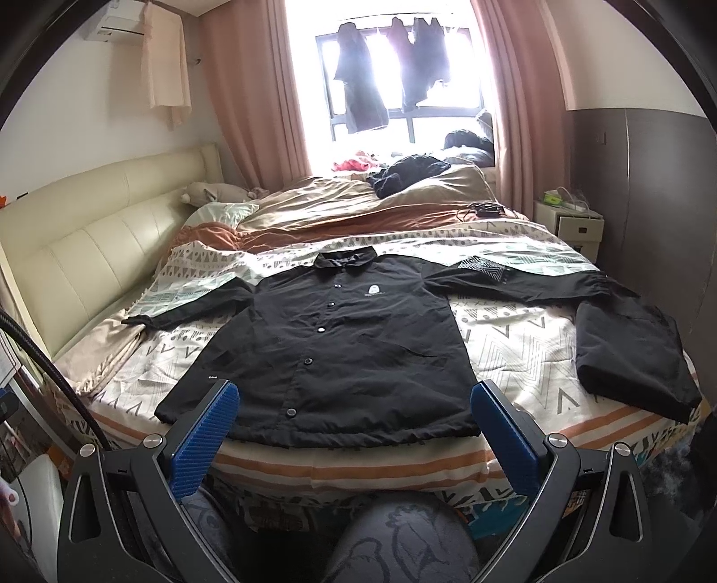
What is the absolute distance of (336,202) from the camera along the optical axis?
1430 millimetres

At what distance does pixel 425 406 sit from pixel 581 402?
0.18 m

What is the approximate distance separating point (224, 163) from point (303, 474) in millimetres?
2081

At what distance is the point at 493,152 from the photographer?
167.0 centimetres

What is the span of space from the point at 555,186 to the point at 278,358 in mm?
2108

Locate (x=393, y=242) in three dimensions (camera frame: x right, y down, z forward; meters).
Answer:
(0.126, -0.182, 0.866)

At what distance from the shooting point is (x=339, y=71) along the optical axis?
1618 mm

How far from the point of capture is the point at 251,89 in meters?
1.38

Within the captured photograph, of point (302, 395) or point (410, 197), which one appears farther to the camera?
point (410, 197)

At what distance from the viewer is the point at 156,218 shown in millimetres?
1120

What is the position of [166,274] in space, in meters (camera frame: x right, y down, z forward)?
(-0.775, -0.110, 0.999)

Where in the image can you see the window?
(463, 73)

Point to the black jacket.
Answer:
(327, 345)

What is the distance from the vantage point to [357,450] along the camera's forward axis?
9.06 inches

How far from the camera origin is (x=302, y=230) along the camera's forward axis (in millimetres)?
1155

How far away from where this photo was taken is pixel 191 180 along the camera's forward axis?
144.3cm

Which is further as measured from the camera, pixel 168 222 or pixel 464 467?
pixel 168 222

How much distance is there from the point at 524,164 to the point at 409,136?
1.21 meters

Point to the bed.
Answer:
(507, 341)

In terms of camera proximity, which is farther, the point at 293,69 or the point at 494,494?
the point at 293,69
